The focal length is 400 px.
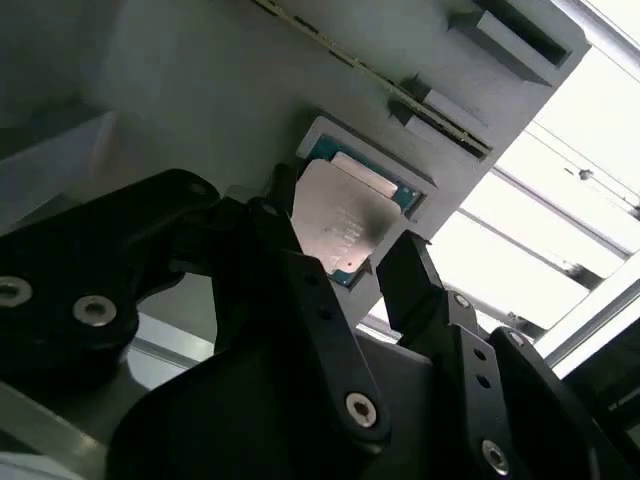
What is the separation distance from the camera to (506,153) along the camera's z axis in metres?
0.170

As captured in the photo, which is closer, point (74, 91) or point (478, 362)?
point (478, 362)

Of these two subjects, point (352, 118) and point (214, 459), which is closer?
point (214, 459)

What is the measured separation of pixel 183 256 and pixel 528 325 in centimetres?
19.5

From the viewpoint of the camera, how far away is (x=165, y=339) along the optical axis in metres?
0.217

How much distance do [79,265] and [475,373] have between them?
81mm

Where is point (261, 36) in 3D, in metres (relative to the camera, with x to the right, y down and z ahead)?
(-0.020, -0.072, 0.141)

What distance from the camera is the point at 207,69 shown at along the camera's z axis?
0.480 ft

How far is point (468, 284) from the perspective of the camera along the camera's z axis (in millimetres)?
202

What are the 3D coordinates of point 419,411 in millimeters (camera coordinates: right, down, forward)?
(20, 34, 77)

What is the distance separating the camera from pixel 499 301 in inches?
8.19

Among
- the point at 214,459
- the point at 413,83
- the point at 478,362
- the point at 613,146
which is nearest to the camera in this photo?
the point at 214,459

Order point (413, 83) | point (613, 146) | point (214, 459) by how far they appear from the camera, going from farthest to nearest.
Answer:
point (613, 146) > point (413, 83) > point (214, 459)

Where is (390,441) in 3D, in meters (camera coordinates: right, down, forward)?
(0.011, 0.031, 0.060)

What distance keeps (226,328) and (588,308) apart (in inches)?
7.98

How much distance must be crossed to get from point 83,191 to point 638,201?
0.821 ft

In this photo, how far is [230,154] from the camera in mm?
161

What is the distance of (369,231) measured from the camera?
0.534 feet

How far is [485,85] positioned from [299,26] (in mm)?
73

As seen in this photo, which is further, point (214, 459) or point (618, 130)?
point (618, 130)

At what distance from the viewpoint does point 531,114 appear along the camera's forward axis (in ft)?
0.507

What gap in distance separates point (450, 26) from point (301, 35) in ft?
0.175

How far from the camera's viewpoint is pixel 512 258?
195 mm
